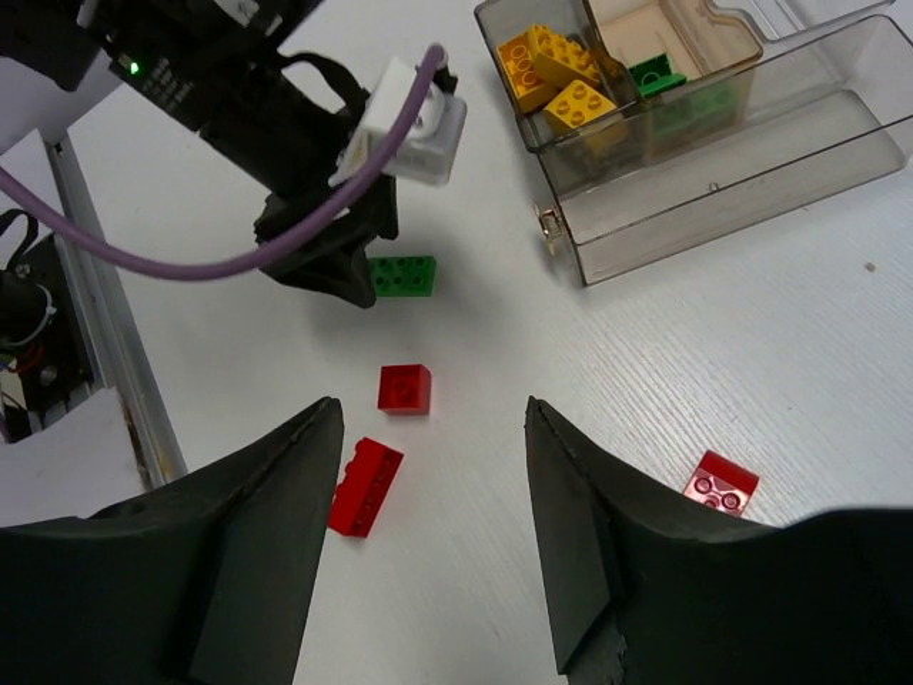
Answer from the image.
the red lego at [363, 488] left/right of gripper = Left.
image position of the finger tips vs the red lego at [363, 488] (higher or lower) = Higher.
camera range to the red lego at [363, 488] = 36.9 cm.
